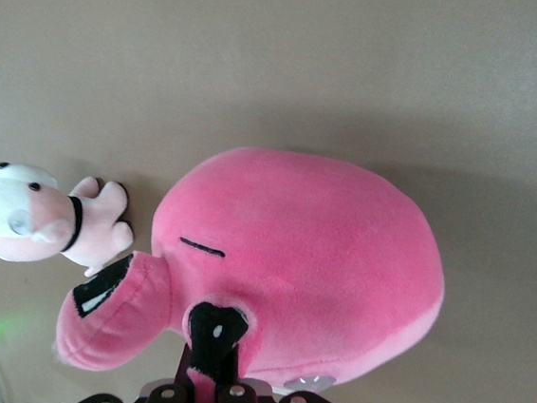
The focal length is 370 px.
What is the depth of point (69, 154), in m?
0.547
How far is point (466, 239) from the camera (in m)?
0.311
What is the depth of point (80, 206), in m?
0.459
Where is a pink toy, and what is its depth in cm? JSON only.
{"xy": [304, 243], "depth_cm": 19.0}
